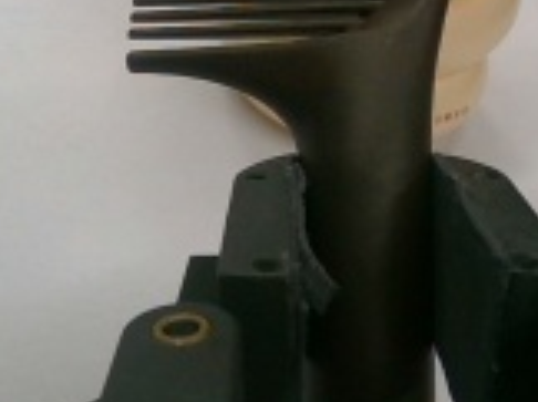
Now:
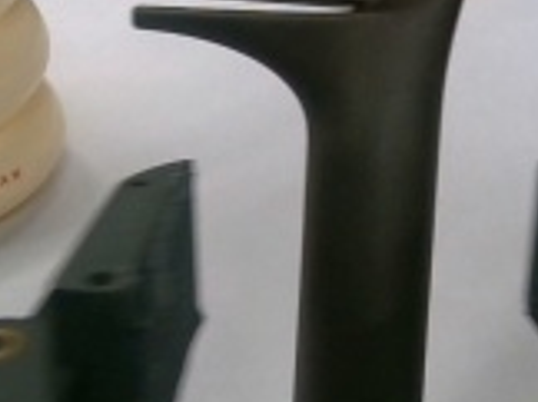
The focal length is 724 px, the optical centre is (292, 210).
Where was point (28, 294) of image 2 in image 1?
hidden
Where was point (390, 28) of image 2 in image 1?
moved
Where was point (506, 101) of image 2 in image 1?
out of view
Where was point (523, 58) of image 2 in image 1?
out of view
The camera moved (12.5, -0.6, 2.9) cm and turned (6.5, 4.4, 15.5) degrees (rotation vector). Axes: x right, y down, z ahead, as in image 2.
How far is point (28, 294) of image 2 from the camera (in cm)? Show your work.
Match in image 1: hidden, so can't triangulate
Depth by eye ≈ 22.5 cm
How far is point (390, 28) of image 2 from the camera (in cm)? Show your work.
Match in image 1: it moved, so can't triangulate
Depth by eye ≈ 8.1 cm
